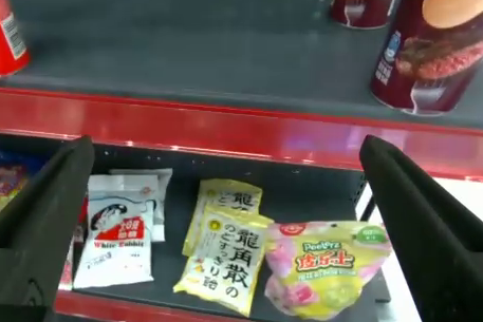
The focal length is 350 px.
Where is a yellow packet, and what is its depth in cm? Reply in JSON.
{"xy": [219, 277], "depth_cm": 59.8}
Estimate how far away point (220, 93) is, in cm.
28.2
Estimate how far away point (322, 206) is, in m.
0.726
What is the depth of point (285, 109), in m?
0.270
